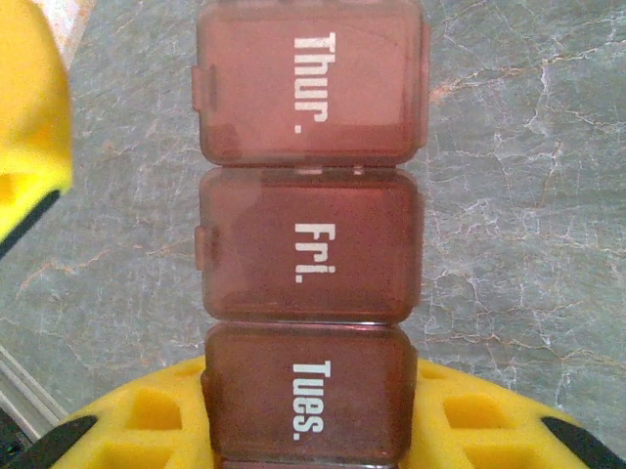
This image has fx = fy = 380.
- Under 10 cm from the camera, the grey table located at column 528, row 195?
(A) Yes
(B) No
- (B)
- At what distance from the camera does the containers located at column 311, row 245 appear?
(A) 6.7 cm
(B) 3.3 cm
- (A)
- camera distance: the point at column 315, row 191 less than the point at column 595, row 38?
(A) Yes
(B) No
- (A)
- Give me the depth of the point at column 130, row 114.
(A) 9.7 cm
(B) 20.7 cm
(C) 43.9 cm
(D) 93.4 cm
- (C)
